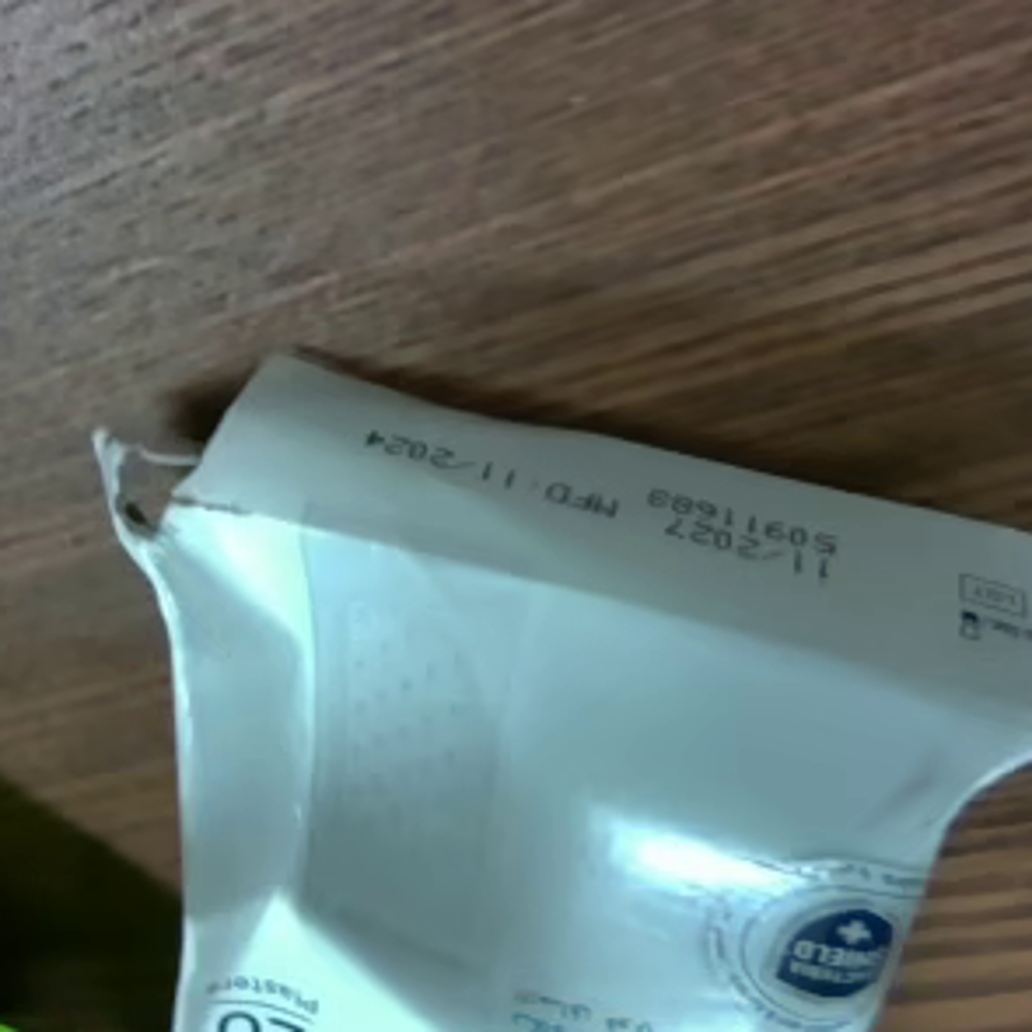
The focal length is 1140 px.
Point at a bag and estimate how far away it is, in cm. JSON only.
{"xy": [617, 687], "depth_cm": 9.4}
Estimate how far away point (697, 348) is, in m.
0.103
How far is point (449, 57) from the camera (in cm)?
9.4
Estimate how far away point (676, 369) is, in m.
0.104
